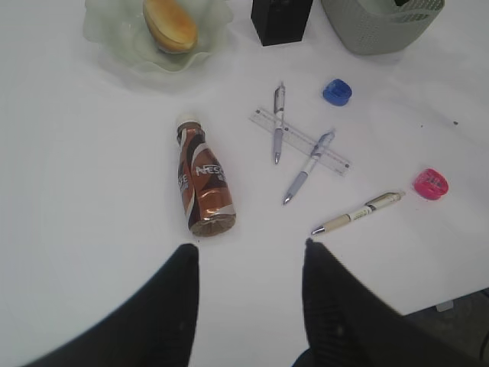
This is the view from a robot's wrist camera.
**Question:** If someone slid the white cap seen at <184, 118> over to the bottle, would it travel up or down in the frame?
**Answer:** Down.

**Question:** Considering only the image's vertical axis, to reach the bread, which way does the bottle need to move?
**Answer:** Up.

**Question:** I'm curious, is the bottle wider than 87 mm? True or false?
**Answer:** False.

